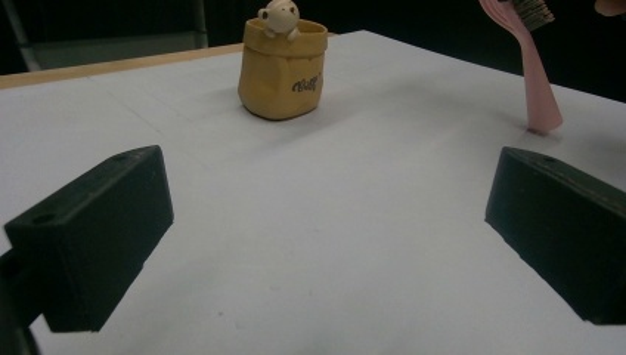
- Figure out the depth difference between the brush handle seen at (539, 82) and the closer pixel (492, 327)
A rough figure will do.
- 15 centimetres
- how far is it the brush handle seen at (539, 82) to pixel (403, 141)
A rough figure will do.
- 15 centimetres
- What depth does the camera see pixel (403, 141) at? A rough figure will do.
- 30 centimetres
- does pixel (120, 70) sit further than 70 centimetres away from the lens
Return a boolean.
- False
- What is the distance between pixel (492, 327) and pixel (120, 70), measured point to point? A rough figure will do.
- 43 centimetres
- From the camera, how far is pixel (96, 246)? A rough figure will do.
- 6 centimetres
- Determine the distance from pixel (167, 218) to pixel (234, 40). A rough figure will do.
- 191 centimetres
